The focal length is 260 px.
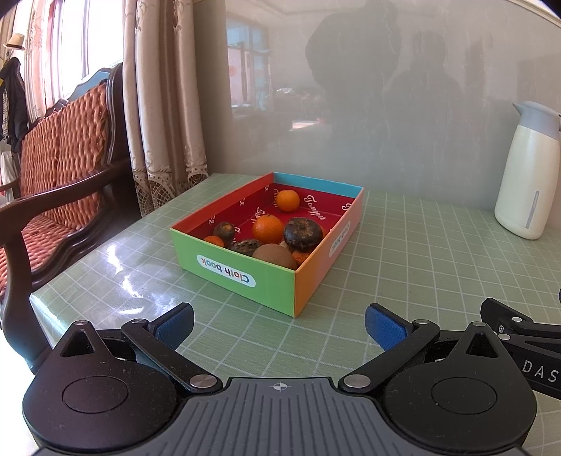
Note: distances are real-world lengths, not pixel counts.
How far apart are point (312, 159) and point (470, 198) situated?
40.1cm

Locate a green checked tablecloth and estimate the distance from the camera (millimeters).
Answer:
(403, 274), 306 millimeters

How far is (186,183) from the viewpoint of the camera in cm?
70.1

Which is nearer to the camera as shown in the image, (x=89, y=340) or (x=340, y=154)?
(x=89, y=340)

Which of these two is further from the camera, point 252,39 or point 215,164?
point 215,164

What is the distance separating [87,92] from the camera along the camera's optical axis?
667 millimetres

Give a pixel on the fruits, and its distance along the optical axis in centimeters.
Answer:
(268, 228), 34.3 centimeters

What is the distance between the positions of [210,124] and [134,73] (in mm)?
270

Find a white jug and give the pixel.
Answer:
(526, 175)

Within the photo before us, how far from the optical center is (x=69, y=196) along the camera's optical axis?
49.7cm

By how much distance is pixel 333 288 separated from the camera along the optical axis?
0.291m

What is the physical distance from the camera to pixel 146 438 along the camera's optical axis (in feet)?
0.121

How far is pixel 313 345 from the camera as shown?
224 millimetres

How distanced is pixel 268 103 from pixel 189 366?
64.3 cm

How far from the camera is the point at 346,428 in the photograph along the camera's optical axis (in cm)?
4.4

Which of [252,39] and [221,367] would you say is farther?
[252,39]

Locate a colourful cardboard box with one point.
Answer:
(242, 277)

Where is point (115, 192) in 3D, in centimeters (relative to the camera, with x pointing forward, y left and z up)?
(66.2, 49.2, 15.0)

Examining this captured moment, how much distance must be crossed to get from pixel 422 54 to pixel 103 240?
3.154ft

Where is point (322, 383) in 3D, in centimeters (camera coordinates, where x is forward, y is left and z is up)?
(6.0, -1.1, -3.7)

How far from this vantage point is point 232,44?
0.529 m
